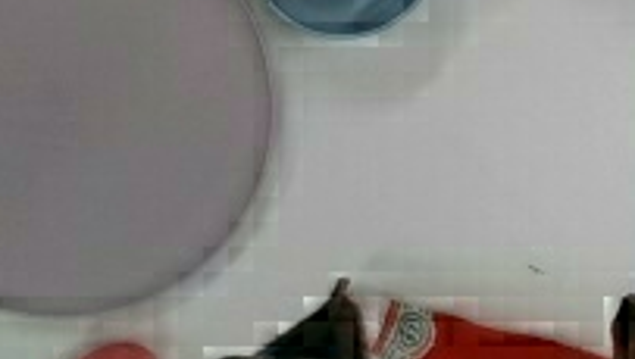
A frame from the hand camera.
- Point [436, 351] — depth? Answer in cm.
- 57.7cm.
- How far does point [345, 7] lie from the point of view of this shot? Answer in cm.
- 55.2cm.
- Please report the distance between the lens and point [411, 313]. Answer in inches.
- 22.7in.
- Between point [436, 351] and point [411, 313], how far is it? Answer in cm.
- 2.7cm.
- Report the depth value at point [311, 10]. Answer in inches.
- 21.7in.
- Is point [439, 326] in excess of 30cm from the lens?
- Yes.
